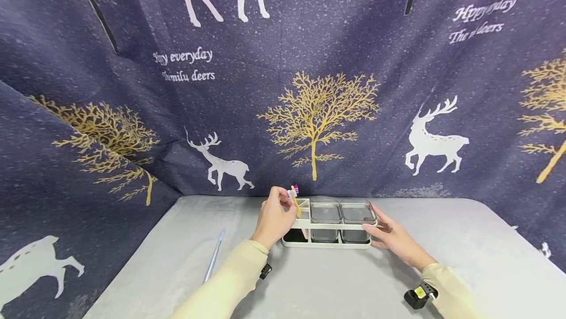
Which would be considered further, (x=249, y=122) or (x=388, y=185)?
(x=388, y=185)

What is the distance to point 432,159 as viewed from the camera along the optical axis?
23.01 inches

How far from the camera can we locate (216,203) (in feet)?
2.31

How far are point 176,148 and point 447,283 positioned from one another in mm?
695

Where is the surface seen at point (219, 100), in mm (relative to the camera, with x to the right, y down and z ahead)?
(-139, -143, 446)

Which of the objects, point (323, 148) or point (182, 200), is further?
point (182, 200)

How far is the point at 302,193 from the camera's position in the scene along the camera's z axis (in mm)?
690

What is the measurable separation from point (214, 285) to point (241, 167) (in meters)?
0.33

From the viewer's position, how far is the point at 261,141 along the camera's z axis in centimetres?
51.8

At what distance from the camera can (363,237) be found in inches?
20.52

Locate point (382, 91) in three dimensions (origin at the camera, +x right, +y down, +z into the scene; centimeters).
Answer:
(22.4, -17.4, 47.2)

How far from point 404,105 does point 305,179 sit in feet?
1.12

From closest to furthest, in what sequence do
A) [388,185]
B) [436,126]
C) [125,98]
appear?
[125,98]
[436,126]
[388,185]

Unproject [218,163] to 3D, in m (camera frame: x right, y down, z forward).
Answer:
(-0.196, 0.010, 0.612)

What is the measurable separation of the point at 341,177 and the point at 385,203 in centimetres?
17.8

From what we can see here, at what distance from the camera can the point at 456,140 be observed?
0.54 meters

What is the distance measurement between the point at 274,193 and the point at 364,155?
28.4 centimetres

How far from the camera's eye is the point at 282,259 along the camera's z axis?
506 millimetres

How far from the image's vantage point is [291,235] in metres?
0.55

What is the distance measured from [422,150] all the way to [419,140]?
0.03 meters

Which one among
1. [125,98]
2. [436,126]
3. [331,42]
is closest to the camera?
[331,42]

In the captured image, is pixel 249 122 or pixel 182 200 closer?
pixel 249 122

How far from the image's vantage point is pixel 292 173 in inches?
24.95
